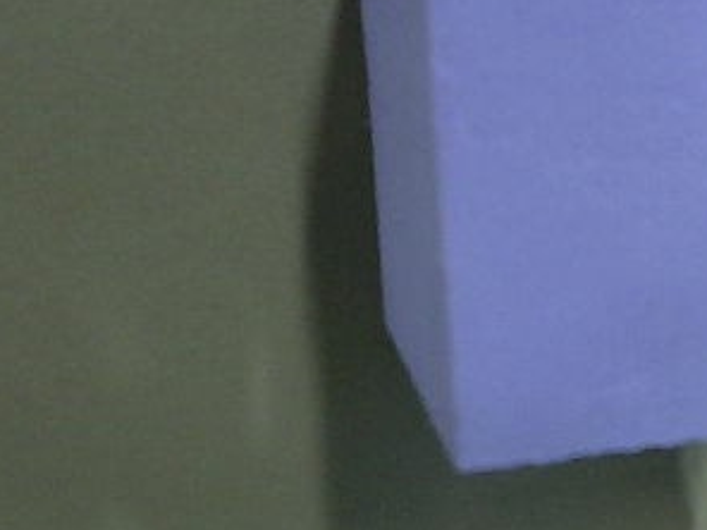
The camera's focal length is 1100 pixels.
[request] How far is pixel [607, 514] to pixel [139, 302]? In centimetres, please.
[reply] 8.3 cm
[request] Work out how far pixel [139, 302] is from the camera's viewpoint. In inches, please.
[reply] 6.5 in
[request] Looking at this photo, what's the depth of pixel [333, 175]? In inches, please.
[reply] 6.4 in
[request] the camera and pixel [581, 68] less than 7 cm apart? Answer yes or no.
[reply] no
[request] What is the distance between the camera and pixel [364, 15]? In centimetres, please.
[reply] 15.4 cm
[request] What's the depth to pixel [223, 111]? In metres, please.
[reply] 0.160 m
